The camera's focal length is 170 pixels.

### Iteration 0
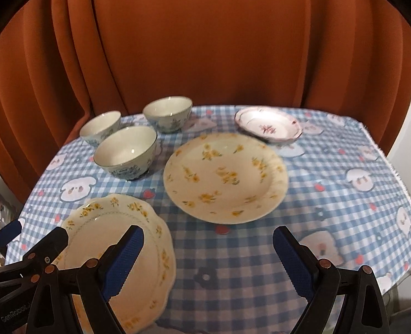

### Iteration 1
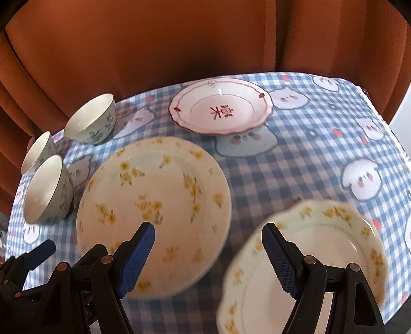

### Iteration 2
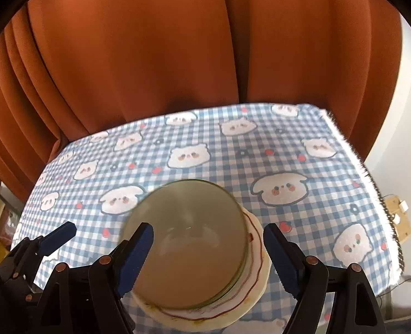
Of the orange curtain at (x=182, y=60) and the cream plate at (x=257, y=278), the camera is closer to the cream plate.
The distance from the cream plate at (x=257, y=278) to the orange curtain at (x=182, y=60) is 51.6 centimeters.
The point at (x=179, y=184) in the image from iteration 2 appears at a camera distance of 17.5 centimeters.
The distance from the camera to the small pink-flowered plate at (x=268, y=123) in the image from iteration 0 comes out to 43.4 centimeters.
